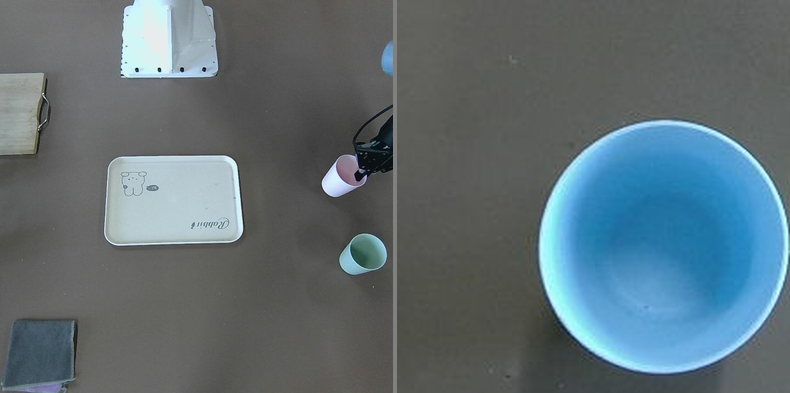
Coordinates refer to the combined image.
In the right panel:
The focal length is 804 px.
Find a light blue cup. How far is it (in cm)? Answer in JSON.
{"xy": [664, 246], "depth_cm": 32.8}
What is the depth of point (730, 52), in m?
0.347
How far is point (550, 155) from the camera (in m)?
0.337
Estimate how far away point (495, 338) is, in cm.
32.1
